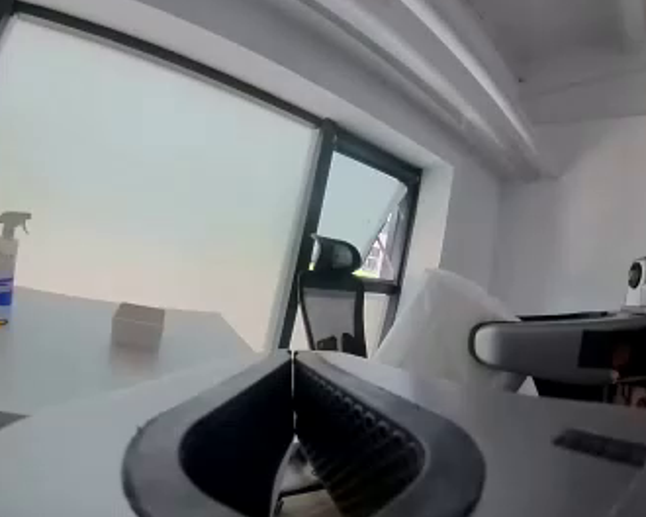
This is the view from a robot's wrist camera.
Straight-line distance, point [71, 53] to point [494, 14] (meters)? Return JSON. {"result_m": 2.9}
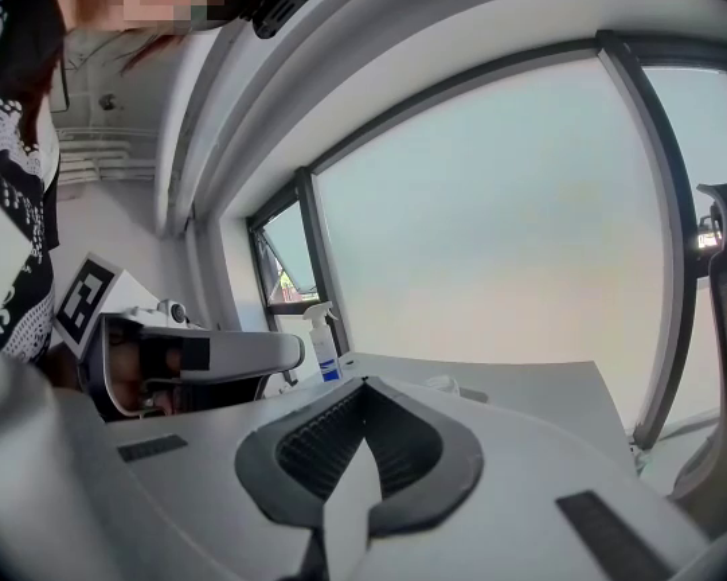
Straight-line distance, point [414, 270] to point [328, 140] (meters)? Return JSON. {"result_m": 0.8}
